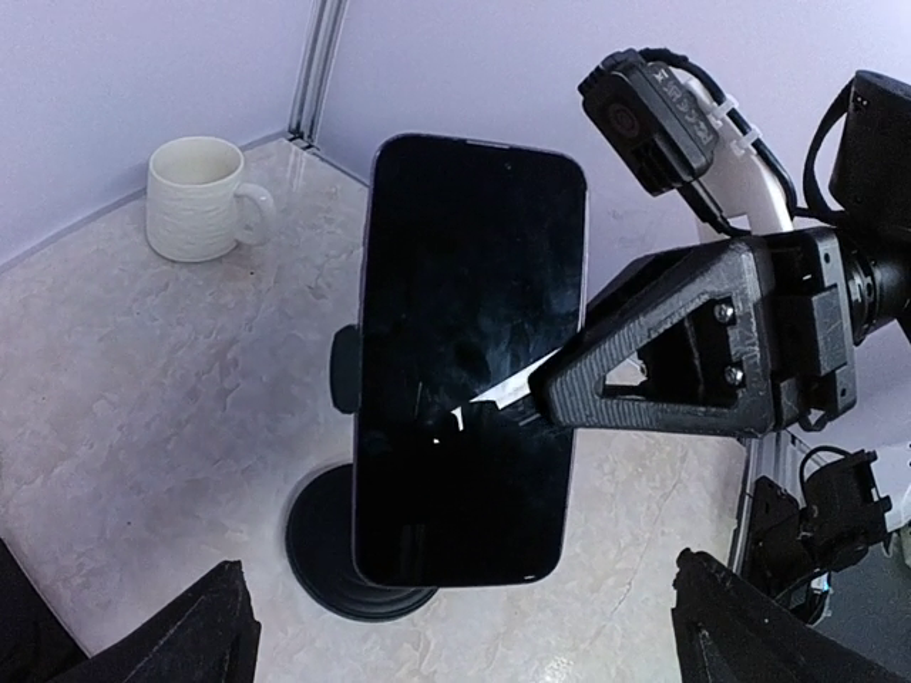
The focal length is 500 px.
If the arm must approach the phone at x=476, y=262 from the side without crossing over the white mug at x=194, y=216 in the image, should it come from the right or left? right
From the camera's view, which side of the gripper is the white mug at x=194, y=216 not on, left or right? right
If an editor dragged the two together until they overlapped, respecting occlusion by depth, which of the phone at x=476, y=262 or the white mug at x=194, y=216 would stay fully visible? the phone
Someone ordered these by distance from the lens, farthest first: the white mug at x=194, y=216, then the phone at x=476, y=262. Is that wrong or correct? correct
